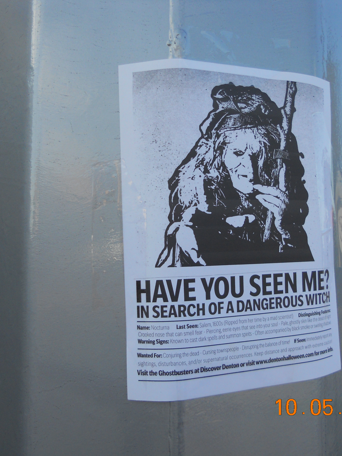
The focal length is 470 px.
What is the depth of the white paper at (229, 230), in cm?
41.7
